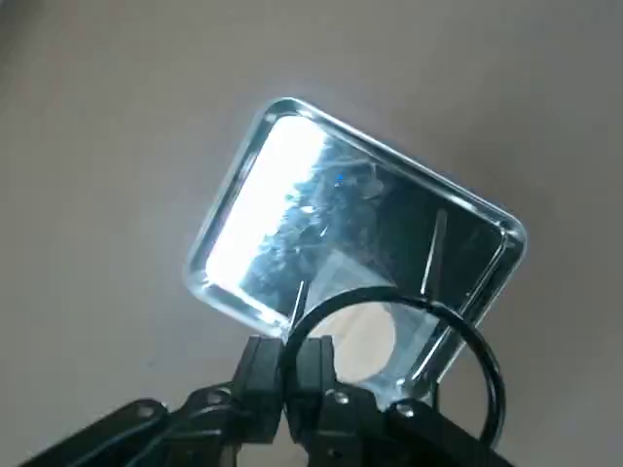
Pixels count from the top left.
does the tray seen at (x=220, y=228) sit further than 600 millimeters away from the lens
No
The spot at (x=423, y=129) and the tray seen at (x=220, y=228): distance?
212 millimeters
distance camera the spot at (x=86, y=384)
413 millimeters
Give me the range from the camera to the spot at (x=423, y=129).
338 millimeters
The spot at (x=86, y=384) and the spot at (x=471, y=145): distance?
471 millimeters
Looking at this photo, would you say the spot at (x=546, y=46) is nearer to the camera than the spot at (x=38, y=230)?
Yes
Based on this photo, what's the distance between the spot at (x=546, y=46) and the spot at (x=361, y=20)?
159 millimeters
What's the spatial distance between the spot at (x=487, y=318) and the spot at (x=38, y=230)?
462 millimeters
